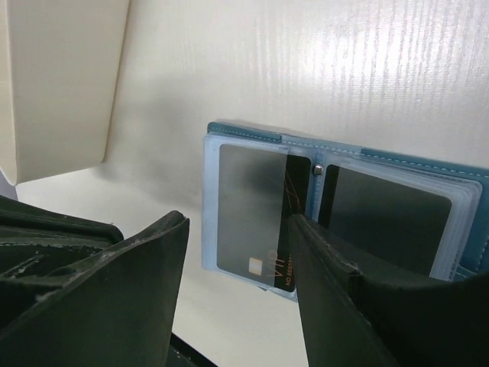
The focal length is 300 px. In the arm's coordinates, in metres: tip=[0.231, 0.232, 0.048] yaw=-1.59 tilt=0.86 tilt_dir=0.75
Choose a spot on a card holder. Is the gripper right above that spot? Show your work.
Card holder: pixel (416, 212)
Going straight down, the gripper lands at: (268, 203)
Offset right in the picture: about 0.073 m
Offset up in the picture: about 0.013 m (measured parallel to the ground, though from here the point appears below the landing spot)
Picture right, in the arm's axes = (cos(yaw), sin(yaw)) = (cos(-1.59), sin(-1.59)) = (-0.019, -1.000)
Picture up, in the arm's axes = (-sin(yaw), cos(yaw)) = (1.000, -0.019)
Move = offset right * picture right + offset up * picture up = 0.073 * (-0.019, -1.000) + 0.013 * (1.000, -0.019) = (0.012, -0.073) m
Goal = tip + move = (0.231, 0.232) + (0.012, -0.073) = (0.243, 0.159) m
Distance to move = sqrt(0.012^2 + (-0.073)^2) = 0.074 m
Lined up (within 0.02 m)? 0.074 >= 0.02, so no
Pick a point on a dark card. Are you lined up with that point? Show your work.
Dark card: pixel (394, 221)
Going straight down, the gripper lands at: (268, 203)
Offset right in the picture: about 0.065 m
Offset up in the picture: about 0.007 m (measured parallel to the ground, though from here the point appears below the landing spot)
Picture right, in the arm's axes = (cos(yaw), sin(yaw)) = (cos(-1.59), sin(-1.59)) = (-0.019, -1.000)
Picture up, in the arm's axes = (-sin(yaw), cos(yaw)) = (1.000, -0.019)
Move = offset right * picture right + offset up * picture up = 0.065 * (-0.019, -1.000) + 0.007 * (1.000, -0.019) = (0.006, -0.065) m
Goal = tip + move = (0.231, 0.232) + (0.006, -0.065) = (0.237, 0.167) m
Distance to move = sqrt(0.006^2 + (-0.065)^2) = 0.065 m
Lined up (within 0.02 m)? 0.065 >= 0.02, so no
